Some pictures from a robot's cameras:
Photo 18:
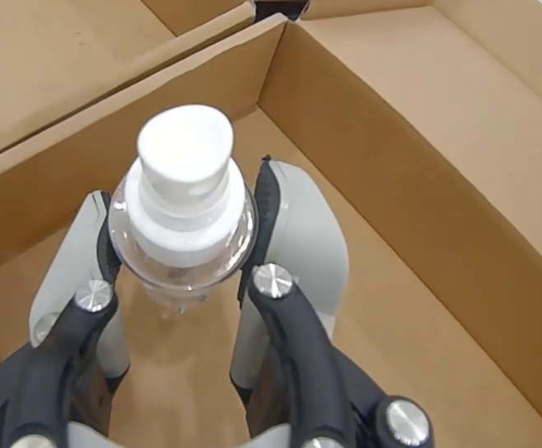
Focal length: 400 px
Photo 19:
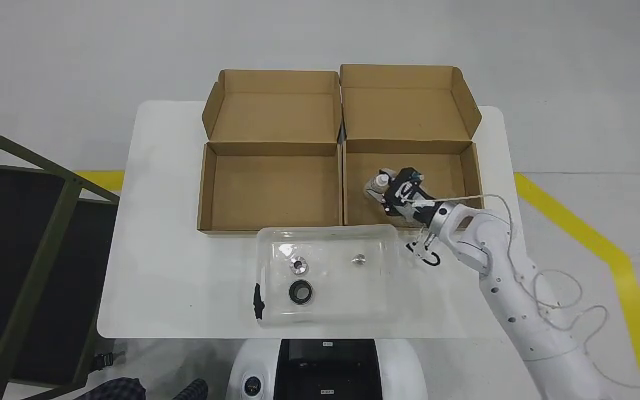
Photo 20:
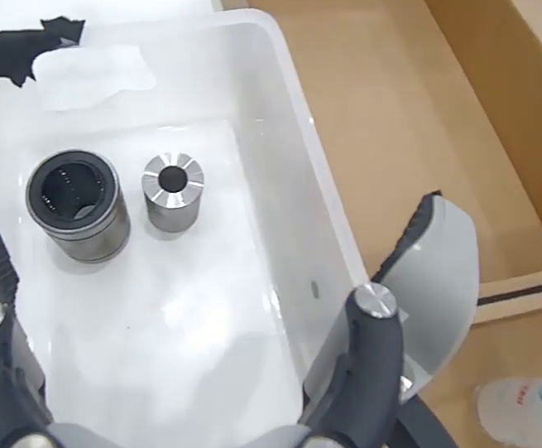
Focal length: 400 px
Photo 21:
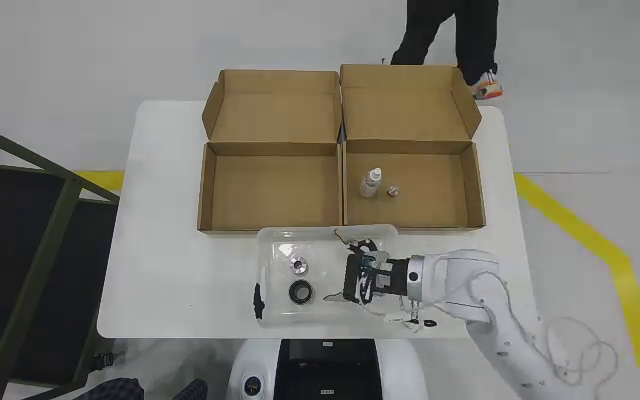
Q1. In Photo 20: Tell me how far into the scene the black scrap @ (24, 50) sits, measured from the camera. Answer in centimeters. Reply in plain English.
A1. About 19.5 centimetres from the camera.

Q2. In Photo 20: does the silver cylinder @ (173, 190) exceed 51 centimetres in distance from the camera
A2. No.

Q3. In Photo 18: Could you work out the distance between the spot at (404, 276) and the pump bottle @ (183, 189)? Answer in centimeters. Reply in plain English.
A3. Roughly 18.9 centimetres in a straight line.

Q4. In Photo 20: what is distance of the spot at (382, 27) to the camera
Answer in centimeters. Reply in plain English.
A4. Looks like 37.3 centimetres.

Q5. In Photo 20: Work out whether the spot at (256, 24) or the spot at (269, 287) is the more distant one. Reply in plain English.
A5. That would be the spot at (269, 287).

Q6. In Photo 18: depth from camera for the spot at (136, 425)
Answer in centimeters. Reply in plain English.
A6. Close to 17.8 centimetres.

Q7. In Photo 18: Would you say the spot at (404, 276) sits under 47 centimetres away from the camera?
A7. Yes.

